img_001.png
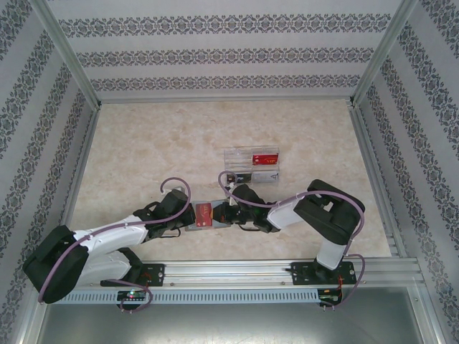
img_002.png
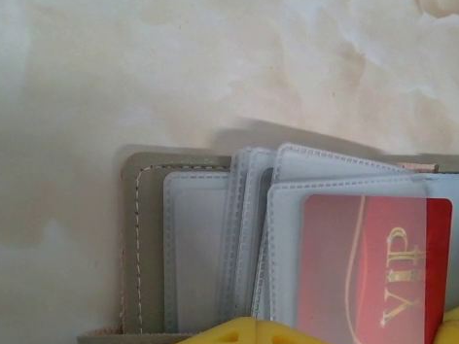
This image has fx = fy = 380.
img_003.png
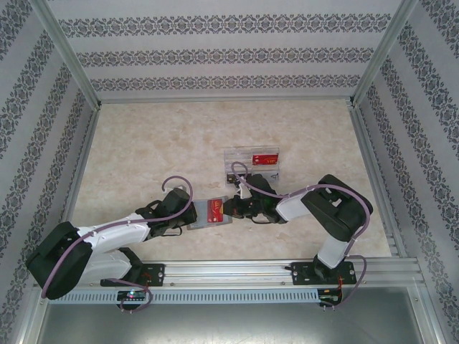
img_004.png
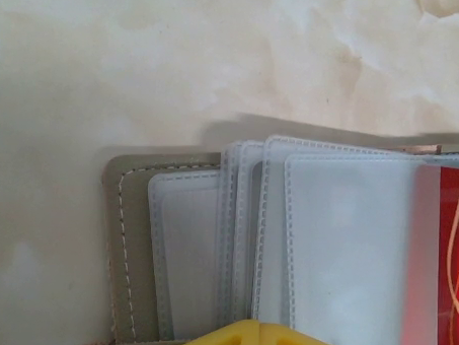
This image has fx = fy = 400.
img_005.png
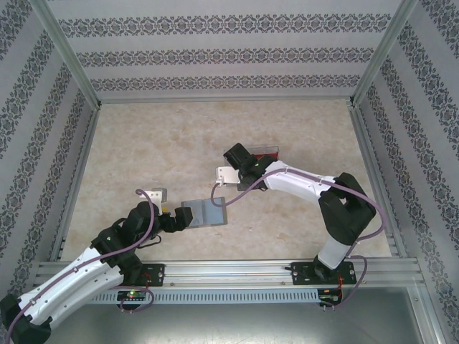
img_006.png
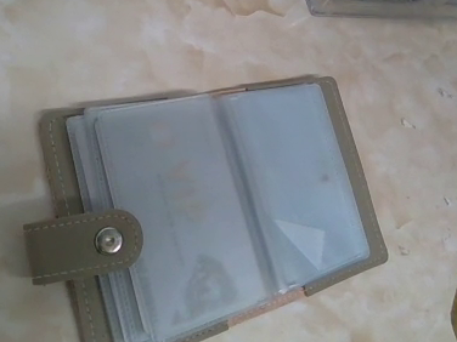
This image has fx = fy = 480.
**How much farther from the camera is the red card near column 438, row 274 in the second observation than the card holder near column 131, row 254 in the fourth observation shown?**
1.2 in

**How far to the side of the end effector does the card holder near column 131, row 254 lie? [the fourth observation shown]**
Left by 1.1 in

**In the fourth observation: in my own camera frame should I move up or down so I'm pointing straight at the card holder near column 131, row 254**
Up

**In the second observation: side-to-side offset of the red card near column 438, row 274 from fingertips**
Right by 2.2 in

